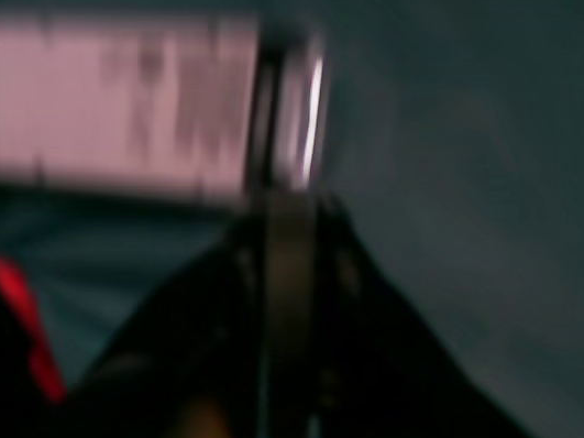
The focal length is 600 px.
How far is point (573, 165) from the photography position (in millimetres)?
155

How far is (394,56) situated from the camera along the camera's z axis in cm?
16.9

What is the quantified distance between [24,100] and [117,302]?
2.64 inches

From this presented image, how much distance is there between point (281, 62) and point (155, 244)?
2.72 inches

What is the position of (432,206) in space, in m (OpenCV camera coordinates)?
(0.038, -0.003, 0.166)

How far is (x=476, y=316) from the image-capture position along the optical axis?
0.16 m

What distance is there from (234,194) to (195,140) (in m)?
0.02

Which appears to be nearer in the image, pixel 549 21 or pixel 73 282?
pixel 549 21

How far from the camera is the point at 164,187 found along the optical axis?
0.17 metres

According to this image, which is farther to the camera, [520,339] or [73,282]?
[73,282]

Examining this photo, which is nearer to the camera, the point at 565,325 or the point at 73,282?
the point at 565,325

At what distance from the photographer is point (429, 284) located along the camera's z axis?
0.17m

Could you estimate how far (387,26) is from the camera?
0.17 meters

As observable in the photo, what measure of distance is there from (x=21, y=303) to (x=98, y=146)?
63 millimetres

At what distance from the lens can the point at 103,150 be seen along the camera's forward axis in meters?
0.18

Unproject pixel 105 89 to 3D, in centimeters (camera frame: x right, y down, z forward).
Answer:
(-5.3, -3.6, 17.6)

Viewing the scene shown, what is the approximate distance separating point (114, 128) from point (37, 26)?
4.0cm

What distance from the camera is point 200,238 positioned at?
0.609 ft

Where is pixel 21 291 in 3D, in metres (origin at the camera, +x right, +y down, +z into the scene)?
(-0.092, 0.025, 0.200)

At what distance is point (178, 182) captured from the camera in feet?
0.56

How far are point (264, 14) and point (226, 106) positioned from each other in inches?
1.27
